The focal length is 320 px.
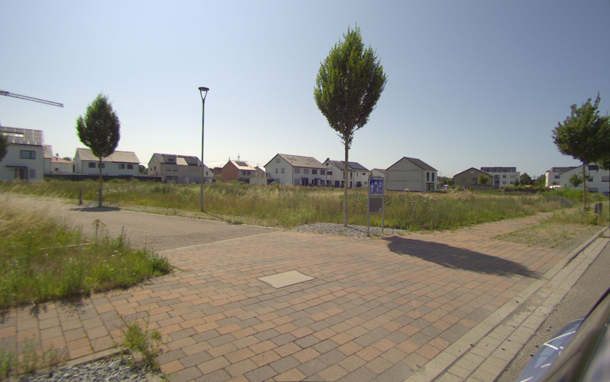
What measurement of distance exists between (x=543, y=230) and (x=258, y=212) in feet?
33.7

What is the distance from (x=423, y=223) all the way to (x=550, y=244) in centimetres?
324

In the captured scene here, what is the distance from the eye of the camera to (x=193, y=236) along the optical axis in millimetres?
7703

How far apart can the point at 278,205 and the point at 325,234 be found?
5649mm

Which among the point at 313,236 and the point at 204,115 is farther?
the point at 204,115

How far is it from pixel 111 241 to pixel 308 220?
6.55 m

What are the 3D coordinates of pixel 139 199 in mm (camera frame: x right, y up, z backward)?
(-9321, -667, -18217)

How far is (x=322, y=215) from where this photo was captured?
1195cm

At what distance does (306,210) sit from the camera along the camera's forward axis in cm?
1254

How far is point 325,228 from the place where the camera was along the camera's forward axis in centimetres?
967

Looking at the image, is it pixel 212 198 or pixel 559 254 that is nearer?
pixel 559 254

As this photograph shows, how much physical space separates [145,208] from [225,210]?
4.46 metres

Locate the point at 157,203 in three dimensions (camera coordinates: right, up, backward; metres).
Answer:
(-7.74, -0.82, -17.07)

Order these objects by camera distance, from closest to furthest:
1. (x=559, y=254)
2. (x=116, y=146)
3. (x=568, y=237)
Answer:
(x=559, y=254) < (x=568, y=237) < (x=116, y=146)

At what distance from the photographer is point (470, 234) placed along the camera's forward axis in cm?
927

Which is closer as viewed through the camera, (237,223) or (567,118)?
(237,223)

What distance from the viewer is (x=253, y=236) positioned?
26.1 feet

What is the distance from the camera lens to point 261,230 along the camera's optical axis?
362 inches

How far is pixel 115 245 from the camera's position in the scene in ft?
19.2

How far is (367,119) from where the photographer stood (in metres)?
9.84

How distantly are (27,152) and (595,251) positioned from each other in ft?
218

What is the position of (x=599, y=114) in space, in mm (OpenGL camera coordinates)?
(14309, 3370, -15084)

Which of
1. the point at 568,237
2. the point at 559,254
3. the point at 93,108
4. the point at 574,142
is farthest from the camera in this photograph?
the point at 93,108
